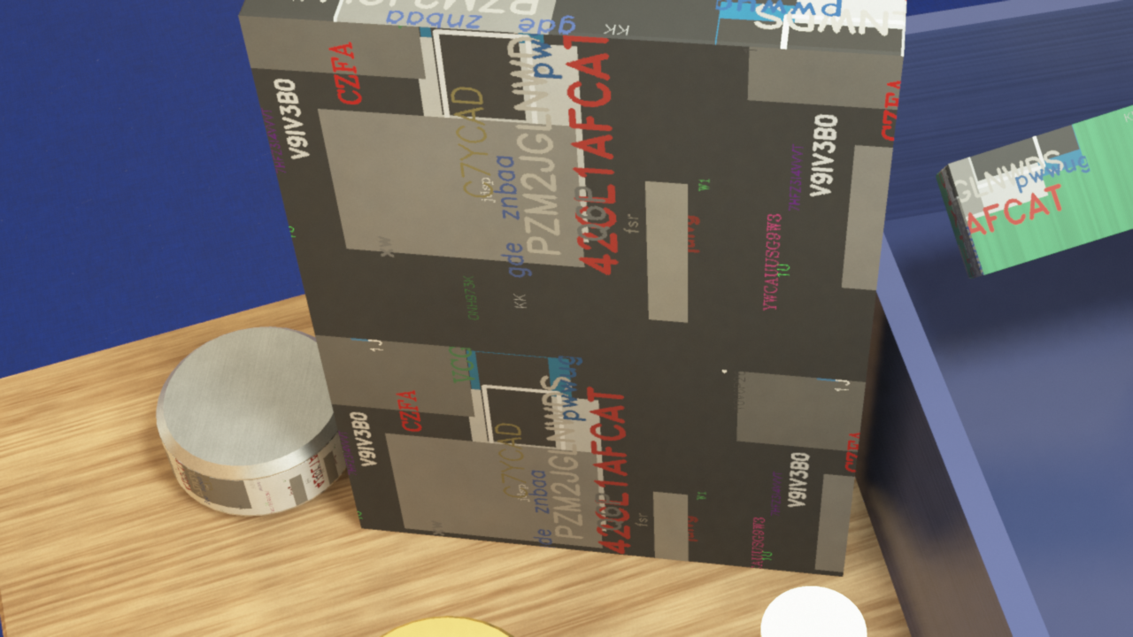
Compute the depth of the can near (251, 422) in camera coordinates.
A. 775 mm B. 1514 mm
=> A
Compute the depth of the box near (591, 261) in camera coordinates.
A. 418 mm B. 939 mm C. 1407 mm D. 626 mm
=> D
Compute the depth of the spot at (439, 203) in camera coordinates.
A. 616 mm B. 976 mm
=> A
Compute the depth of the spot at (796, 216) in camera coordinates.
A. 1194 mm B. 594 mm
=> B
Compute the depth of the spot at (201, 237) in camera coordinates.
A. 1581 mm B. 2221 mm C. 3120 mm D. 4381 mm
=> B
Compute the depth of the spot at (366, 344) in camera coordinates.
A. 479 mm B. 681 mm
=> B
